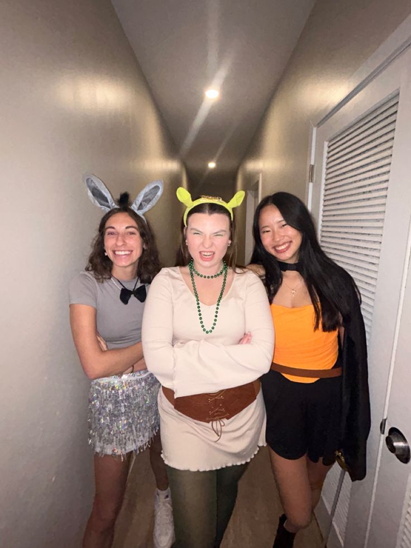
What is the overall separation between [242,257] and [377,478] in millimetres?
4792

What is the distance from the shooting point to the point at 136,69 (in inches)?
97.5

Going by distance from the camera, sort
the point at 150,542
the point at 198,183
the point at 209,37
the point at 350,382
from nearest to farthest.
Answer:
the point at 350,382 < the point at 150,542 < the point at 209,37 < the point at 198,183

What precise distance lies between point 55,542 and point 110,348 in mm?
825

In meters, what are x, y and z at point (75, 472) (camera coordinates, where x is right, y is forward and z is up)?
(-0.62, 1.39, -0.96)

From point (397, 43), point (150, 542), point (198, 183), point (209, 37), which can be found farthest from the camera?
point (198, 183)

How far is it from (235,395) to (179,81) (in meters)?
3.01

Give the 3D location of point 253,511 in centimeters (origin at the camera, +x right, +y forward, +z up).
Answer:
(30, 180, -148)

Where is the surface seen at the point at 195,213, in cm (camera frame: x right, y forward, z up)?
(-4, 117, 25)

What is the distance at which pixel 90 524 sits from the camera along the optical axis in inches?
51.4

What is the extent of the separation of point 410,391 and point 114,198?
1.81 m

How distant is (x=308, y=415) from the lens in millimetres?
1310

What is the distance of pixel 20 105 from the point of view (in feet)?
3.06

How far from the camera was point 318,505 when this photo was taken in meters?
1.75

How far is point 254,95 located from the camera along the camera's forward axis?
315 cm

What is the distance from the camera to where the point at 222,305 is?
1.14m

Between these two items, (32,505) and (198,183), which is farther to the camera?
(198,183)

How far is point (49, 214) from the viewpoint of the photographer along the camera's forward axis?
1.13m

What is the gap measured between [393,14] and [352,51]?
1.09 ft

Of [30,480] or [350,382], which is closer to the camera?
[30,480]

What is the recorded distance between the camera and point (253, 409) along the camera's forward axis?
1.19 meters

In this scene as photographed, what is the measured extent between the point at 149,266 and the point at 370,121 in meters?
1.19

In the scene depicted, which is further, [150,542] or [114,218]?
[150,542]
